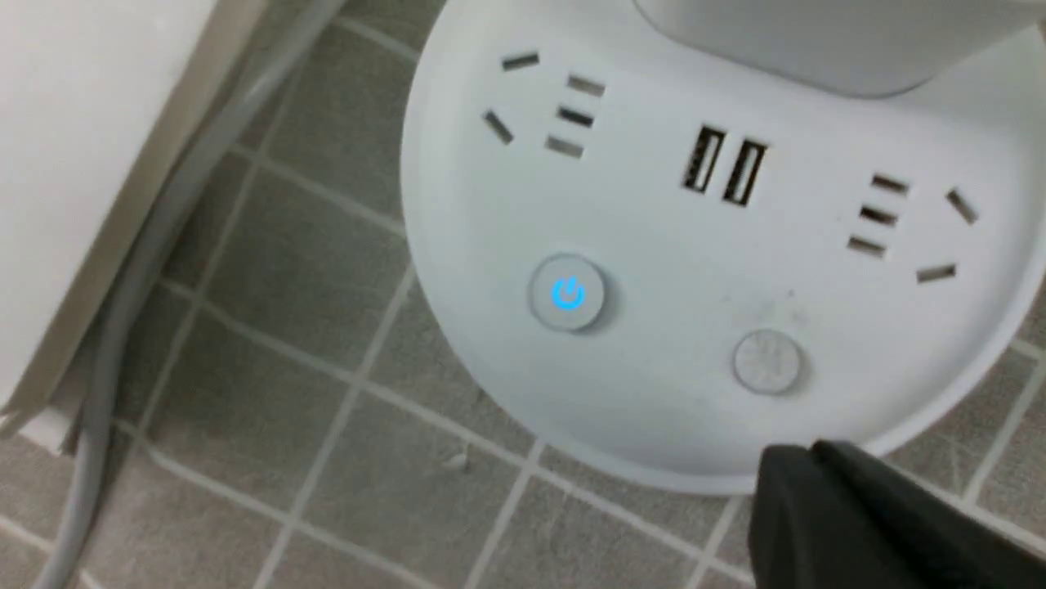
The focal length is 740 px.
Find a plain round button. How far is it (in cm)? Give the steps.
Location: (767, 361)
Edge pixels: (732, 353), (806, 371)
Apparent span = sqrt((806 - 732)^2 + (371 - 353)^2) = 76 px
True span ≈ 1.5 cm
Distance from the camera = focal length * true span / apparent span = 740 * 1.5 / 76 = 14.6 cm
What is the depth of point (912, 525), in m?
0.079
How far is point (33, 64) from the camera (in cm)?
15.0
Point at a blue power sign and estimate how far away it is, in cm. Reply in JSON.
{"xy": [567, 292], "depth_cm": 14.9}
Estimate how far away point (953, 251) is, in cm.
14.6
